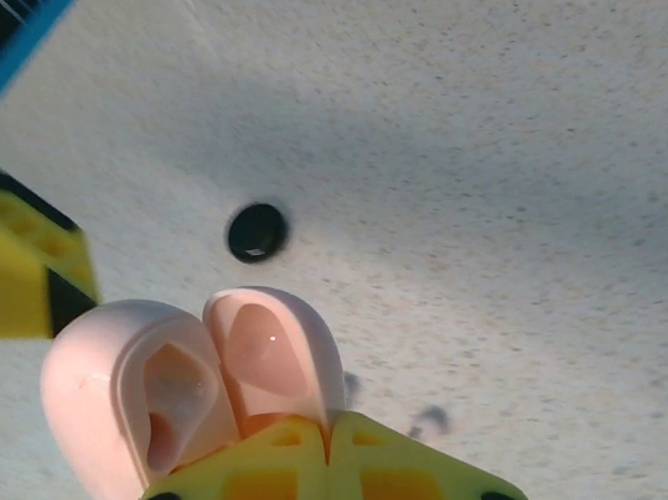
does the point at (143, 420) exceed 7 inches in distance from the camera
Nope.
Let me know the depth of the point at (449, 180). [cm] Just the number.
35.7
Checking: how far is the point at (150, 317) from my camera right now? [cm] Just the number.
8.0
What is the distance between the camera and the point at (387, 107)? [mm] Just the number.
399
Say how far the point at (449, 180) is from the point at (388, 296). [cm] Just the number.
9.7
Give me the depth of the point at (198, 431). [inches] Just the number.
3.2
